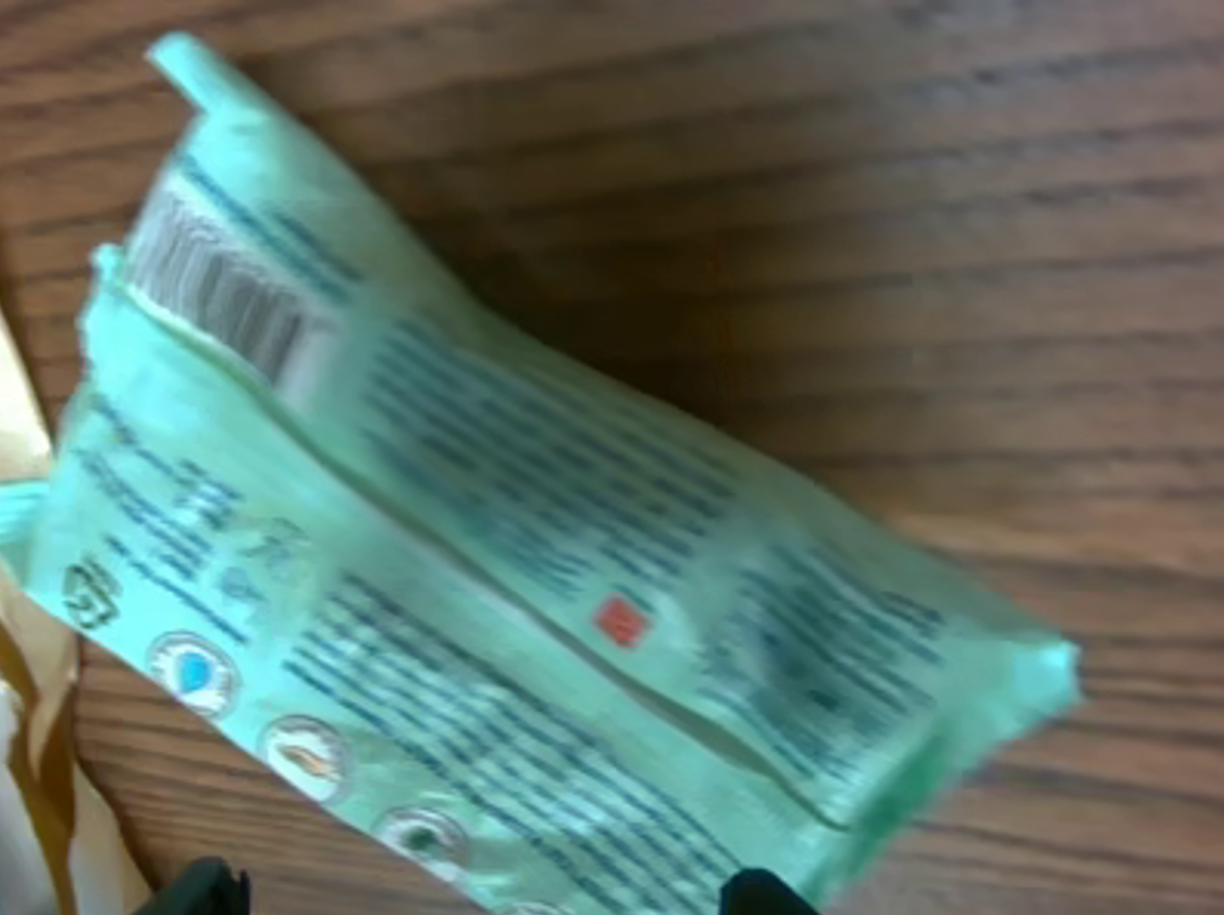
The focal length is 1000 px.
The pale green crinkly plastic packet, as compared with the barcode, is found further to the right in the image.
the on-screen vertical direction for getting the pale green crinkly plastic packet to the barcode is up
